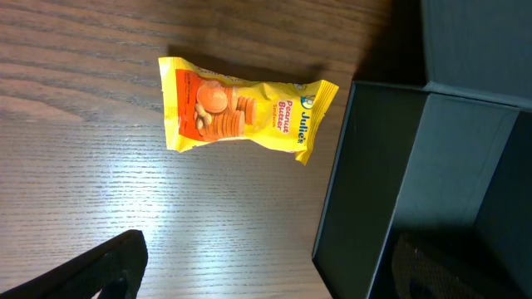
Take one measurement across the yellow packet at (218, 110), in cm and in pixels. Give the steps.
Physical span ≈ 11.1 cm
Edge pixels: (164, 102), (317, 126)
Span in the image = √((317 − 164)² + (126 − 102)²) = 155 px
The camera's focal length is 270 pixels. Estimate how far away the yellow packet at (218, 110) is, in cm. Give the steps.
Depth = focal length × physical span / span in the image = 270 × 11.1 / 155 = 19.3 cm
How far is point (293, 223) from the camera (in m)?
0.260
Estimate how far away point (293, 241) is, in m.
0.266
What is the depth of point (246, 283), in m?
0.269
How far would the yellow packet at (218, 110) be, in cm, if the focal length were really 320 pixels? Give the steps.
Depth = focal length × physical span / span in the image = 320 × 11.1 / 155 = 22.9 cm
